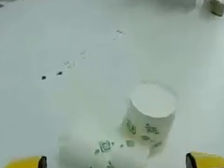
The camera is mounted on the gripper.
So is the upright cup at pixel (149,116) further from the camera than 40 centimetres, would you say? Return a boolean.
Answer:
false
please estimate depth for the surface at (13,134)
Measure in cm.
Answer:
around 24.2 centimetres
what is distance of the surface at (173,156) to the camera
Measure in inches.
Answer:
around 8.7 inches
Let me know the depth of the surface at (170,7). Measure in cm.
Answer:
around 59.1 centimetres
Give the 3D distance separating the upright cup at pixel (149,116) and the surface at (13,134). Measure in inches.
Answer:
around 8.3 inches
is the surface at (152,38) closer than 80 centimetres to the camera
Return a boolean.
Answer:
true
